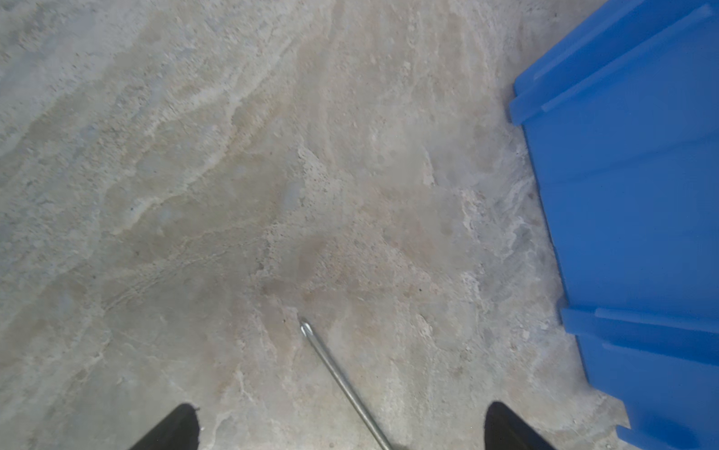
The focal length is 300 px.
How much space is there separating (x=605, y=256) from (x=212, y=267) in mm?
222

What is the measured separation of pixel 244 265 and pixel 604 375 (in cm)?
23.3

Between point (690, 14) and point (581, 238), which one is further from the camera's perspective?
point (581, 238)

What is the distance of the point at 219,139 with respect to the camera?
0.169 m

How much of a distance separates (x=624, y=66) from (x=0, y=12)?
0.305 m

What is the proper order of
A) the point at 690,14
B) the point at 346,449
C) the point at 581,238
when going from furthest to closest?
the point at 581,238
the point at 346,449
the point at 690,14

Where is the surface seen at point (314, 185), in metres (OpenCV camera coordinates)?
(-0.028, -0.021, 0.180)

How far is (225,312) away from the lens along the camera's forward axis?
158 millimetres

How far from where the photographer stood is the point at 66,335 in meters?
0.137

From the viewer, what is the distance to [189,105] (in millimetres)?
167

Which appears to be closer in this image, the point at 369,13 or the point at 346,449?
the point at 346,449

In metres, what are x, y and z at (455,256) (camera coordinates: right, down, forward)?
(0.061, 0.020, 0.200)

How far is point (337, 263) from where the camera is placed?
0.178 m

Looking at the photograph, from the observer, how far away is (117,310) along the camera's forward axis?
0.144 metres

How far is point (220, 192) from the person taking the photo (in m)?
0.165

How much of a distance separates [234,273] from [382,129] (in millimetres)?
121

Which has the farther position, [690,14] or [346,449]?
[346,449]

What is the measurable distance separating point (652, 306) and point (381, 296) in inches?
5.42

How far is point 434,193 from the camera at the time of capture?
0.201 metres

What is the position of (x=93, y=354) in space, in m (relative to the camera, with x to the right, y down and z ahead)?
(-0.130, 0.059, 0.138)

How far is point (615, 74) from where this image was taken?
0.158m

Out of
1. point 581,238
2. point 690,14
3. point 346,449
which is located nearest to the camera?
point 690,14

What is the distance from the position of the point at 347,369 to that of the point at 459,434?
0.267ft
